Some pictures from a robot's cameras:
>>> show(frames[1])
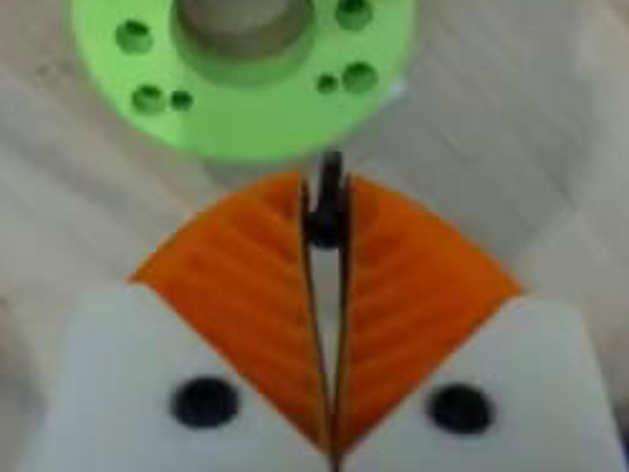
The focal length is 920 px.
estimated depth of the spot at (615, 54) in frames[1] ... 27 cm
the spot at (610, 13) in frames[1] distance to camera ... 26 cm
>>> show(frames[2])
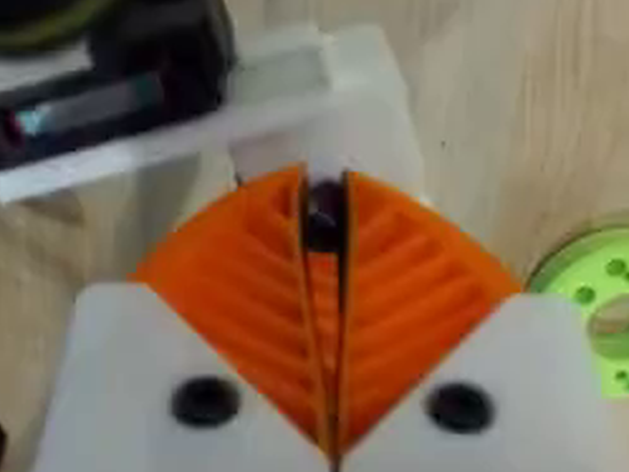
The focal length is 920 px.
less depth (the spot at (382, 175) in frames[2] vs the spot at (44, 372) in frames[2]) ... The spot at (382, 175) in frames[2]
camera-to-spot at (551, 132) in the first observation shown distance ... 28 cm
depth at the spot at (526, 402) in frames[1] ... 14 cm
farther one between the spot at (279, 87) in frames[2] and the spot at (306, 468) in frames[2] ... The spot at (279, 87) in frames[2]
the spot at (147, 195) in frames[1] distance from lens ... 29 cm
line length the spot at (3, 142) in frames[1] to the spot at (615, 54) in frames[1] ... 18 cm
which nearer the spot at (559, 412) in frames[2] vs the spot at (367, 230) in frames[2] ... The spot at (559, 412) in frames[2]
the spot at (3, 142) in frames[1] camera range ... 28 cm
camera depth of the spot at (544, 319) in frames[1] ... 17 cm
